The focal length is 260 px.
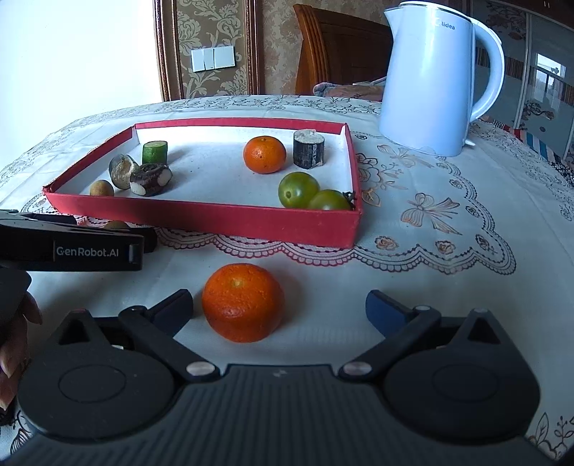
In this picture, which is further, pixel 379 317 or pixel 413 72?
pixel 413 72

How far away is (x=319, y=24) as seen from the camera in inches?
38.43

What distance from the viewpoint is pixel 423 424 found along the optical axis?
3.5 cm

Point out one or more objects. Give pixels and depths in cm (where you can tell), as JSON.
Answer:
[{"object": "loose orange", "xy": [243, 302], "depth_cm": 12.0}, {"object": "red-walled tray", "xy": [215, 219], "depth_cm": 18.8}, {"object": "white electric kettle", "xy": [431, 79], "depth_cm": 28.8}, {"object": "lace tablecloth", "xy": [431, 222]}]

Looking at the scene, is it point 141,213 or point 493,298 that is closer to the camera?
point 493,298

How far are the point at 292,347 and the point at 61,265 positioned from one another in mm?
125

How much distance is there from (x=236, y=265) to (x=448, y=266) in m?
0.154

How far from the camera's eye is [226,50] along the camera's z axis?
86.7cm

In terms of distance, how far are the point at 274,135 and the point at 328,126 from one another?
6.9 cm

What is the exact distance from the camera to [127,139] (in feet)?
1.123

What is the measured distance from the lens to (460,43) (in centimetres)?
23.9

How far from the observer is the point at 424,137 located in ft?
1.100

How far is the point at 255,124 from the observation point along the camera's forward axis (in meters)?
0.329

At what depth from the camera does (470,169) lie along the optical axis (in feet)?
0.998

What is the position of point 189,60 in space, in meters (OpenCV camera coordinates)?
(-0.329, -0.616, 0.814)

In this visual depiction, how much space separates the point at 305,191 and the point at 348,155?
10.0 cm

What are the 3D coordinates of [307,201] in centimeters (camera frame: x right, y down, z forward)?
(2.2, -1.9, 20.2)

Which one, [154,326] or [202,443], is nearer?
[202,443]
